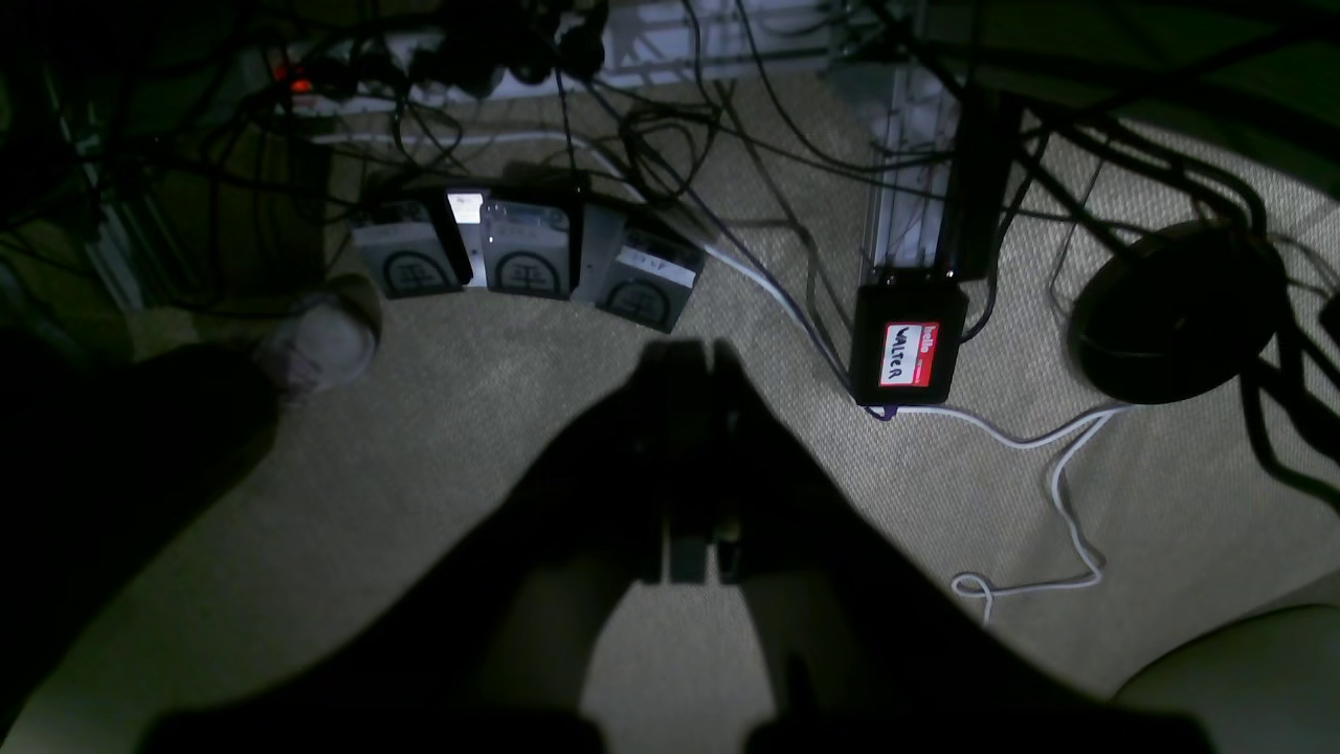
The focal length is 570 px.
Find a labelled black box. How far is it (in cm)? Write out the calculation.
Position in the image: (908, 350)
Endpoints: (852, 342), (959, 342)
Size in the image = 959 - 852 = 107 px
Physical size ≈ 10.5 cm
Depth = focal length · physical size / size in the image = 570 · 10.5 / 107 = 55.9 cm
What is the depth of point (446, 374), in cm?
70.5
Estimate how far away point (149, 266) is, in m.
0.598
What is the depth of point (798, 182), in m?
0.572
